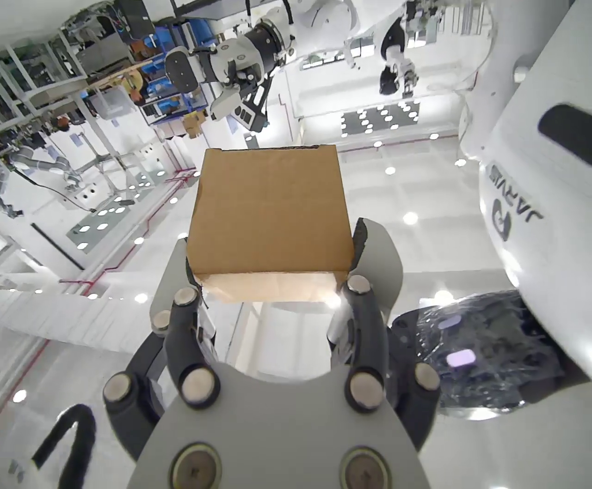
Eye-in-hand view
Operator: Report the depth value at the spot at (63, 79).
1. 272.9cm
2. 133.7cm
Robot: 1.
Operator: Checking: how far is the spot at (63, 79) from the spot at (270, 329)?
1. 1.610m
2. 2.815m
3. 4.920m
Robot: 3.
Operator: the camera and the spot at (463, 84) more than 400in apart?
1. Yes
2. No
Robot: 2.
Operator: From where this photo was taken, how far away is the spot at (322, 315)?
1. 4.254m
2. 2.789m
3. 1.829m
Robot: 1.
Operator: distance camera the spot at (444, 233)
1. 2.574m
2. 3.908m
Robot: 2.
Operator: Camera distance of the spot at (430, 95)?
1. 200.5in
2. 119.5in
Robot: 1.
